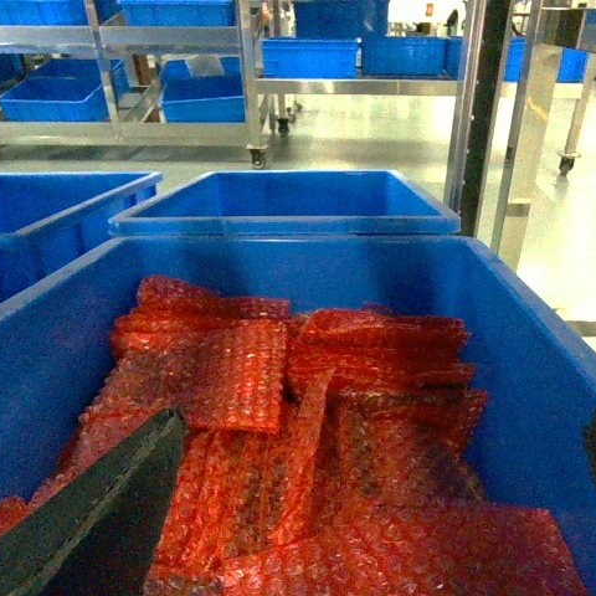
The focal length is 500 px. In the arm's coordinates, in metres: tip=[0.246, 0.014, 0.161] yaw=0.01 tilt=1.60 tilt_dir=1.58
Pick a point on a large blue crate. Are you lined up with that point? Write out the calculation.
Large blue crate: at (18, 373)
Where the gripper would land if it went straight down: below the image
Error right in the image ~ -0.205 m
Error up in the image ~ 0.164 m
Image right, in the arm's axes = (cos(yaw), sin(yaw)) = (cos(0.01), sin(0.01)) = (1.000, 0.010)
Image up, in the arm's axes = (-sin(yaw), cos(yaw)) = (-0.010, 1.000)
Move = error right * image right + error up * image up = -0.205 * (1.000, 0.010) + 0.164 * (-0.010, 1.000) = (-0.207, 0.162) m
Goal = tip + move = (0.246, 0.014) + (-0.207, 0.162) = (0.039, 0.176) m
Distance to move = sqrt((-0.207)**2 + 0.162**2) = 0.263 m
Lined up (within 0.02 m)? 0.263 >= 0.02, so no
